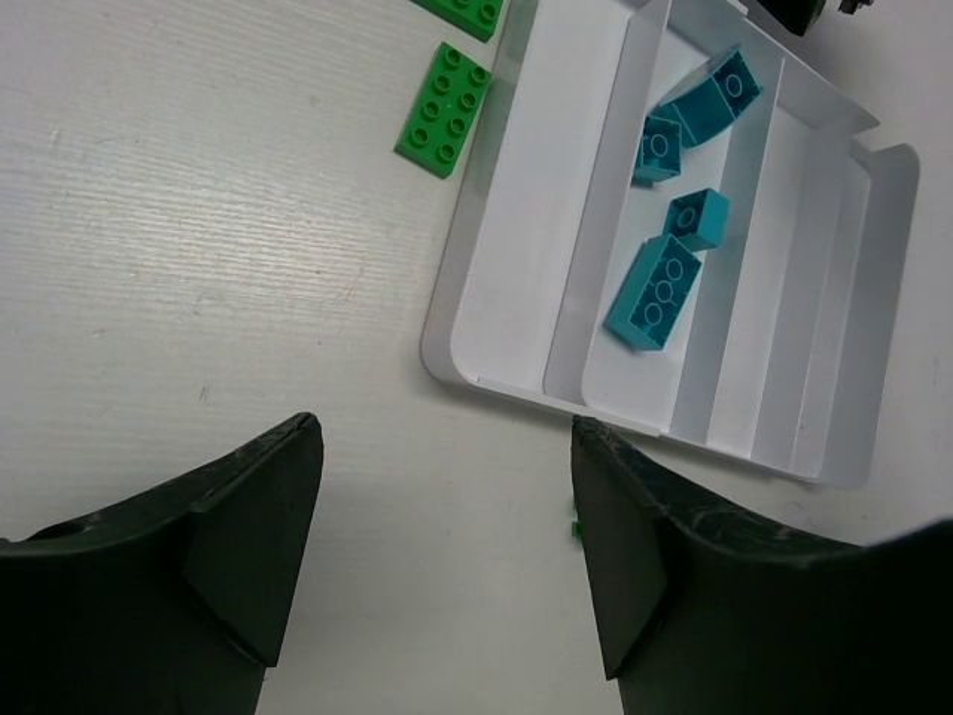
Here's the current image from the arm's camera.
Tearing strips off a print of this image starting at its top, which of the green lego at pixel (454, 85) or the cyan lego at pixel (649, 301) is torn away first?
the green lego

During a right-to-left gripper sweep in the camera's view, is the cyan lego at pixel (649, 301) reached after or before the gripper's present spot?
before

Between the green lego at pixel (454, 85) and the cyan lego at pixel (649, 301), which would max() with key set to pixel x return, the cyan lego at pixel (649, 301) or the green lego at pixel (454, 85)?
the cyan lego

